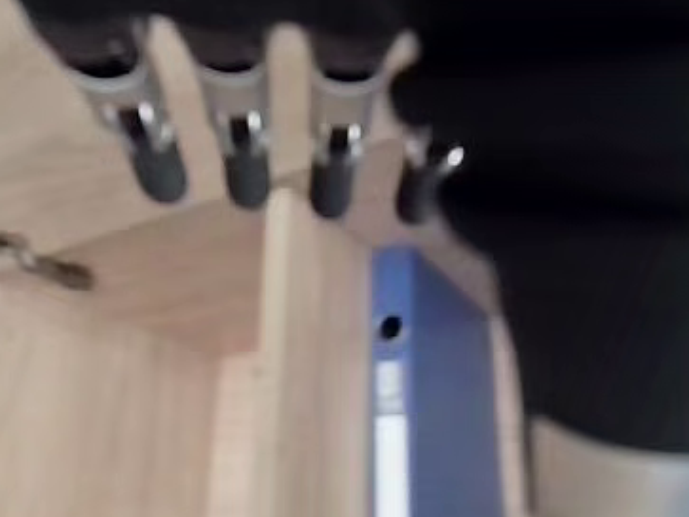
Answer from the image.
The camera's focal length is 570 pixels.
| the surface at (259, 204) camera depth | 18.9 cm |
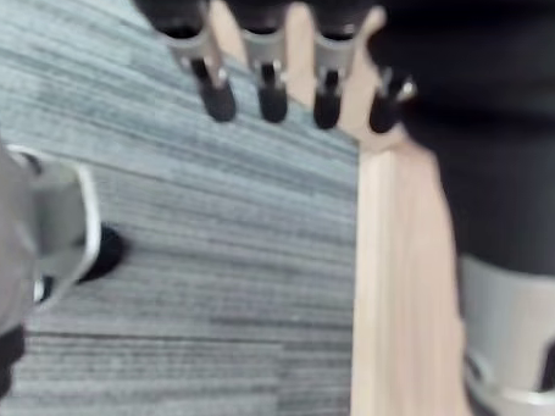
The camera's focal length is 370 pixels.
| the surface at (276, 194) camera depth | 53.1 cm |
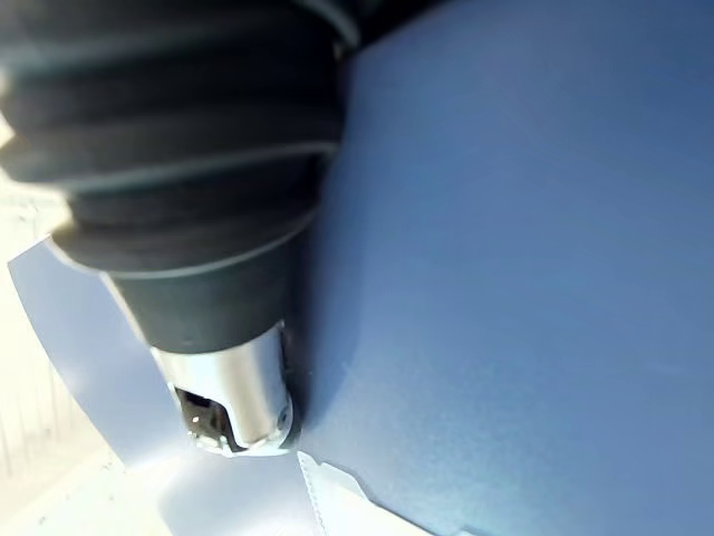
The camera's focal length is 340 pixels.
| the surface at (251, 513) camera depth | 17.1 cm |
